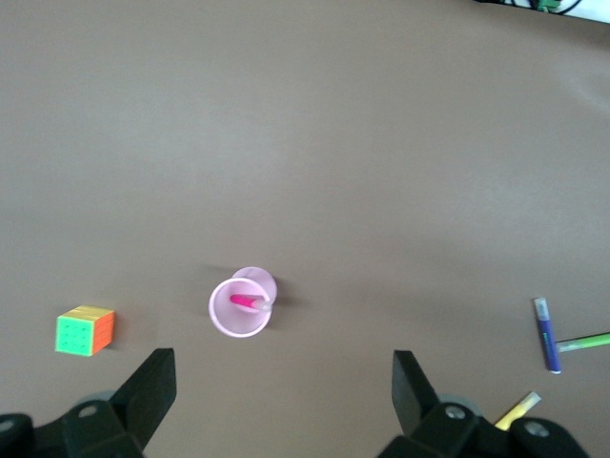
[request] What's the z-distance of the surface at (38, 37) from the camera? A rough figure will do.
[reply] 24 in
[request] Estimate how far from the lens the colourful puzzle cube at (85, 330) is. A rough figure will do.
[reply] 23 in
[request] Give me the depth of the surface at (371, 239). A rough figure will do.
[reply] 24 in
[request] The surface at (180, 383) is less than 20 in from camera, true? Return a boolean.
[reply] false
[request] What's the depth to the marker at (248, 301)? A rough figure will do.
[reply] 24 in
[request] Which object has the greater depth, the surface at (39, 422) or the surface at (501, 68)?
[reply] the surface at (39, 422)
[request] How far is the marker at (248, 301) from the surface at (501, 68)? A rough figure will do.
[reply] 22 in
